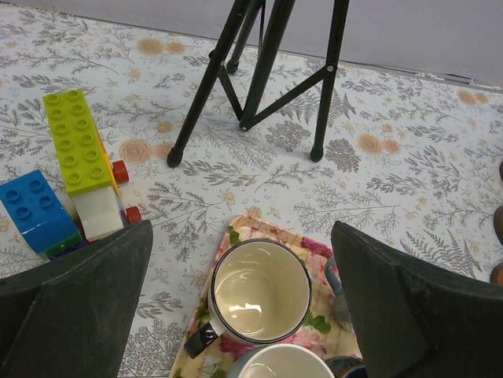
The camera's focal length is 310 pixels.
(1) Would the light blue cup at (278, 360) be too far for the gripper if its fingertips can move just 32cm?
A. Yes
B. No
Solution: B.
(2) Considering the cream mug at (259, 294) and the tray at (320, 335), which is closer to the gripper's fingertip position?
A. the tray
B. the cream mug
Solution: B.
